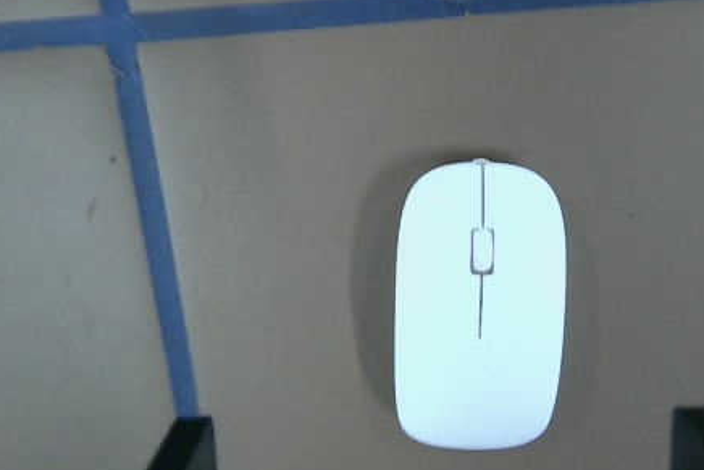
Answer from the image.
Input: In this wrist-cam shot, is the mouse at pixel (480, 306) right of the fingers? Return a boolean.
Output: true
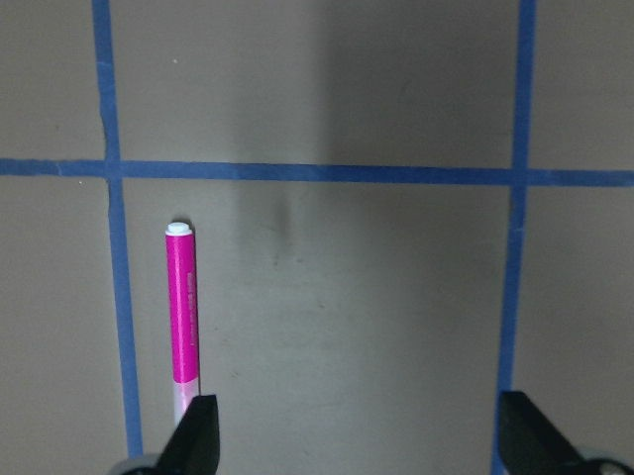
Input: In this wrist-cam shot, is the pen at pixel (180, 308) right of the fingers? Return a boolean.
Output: false
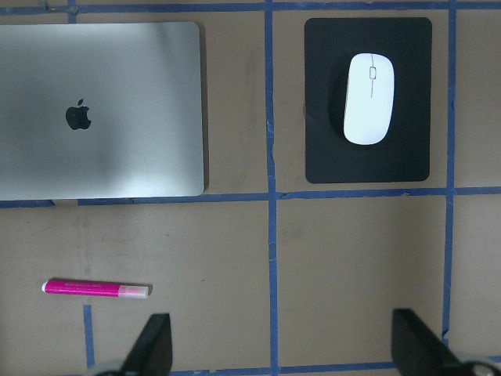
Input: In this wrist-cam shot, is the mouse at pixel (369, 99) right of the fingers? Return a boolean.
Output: true
